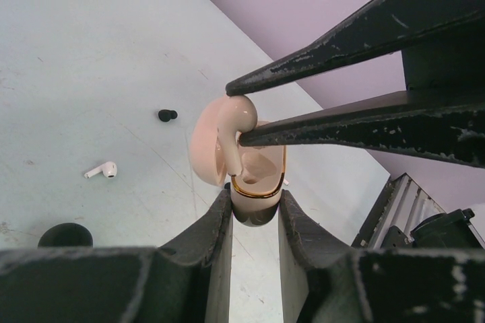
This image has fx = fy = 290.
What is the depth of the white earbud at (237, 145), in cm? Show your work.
Real size ~ 3.1 cm
Endpoints: (237, 95), (237, 174)
Size in pixels = 174 - 95 = 79 px
Distance = focal length * real size / size in pixels = 290 * 3.1 / 79 = 11.4 cm
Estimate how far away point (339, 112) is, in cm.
9.4
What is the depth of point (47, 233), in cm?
24.1
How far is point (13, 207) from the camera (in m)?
0.257
